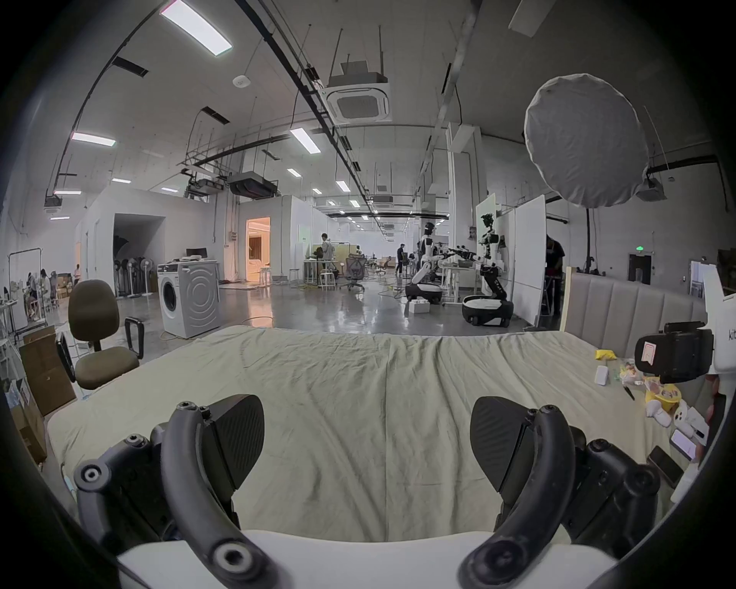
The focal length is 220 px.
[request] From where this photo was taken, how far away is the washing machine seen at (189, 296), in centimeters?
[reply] I'd estimate 184.9 centimeters.
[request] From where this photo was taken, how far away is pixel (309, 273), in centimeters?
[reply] I'd estimate 675.8 centimeters.
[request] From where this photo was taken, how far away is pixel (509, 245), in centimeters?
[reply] I'd estimate 324.7 centimeters.
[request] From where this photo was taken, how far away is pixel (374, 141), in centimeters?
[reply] I'd estimate 591.9 centimeters.
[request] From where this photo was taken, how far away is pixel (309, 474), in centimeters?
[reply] I'd estimate 29.2 centimeters.
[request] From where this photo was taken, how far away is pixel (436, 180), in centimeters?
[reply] I'd estimate 642.1 centimeters.
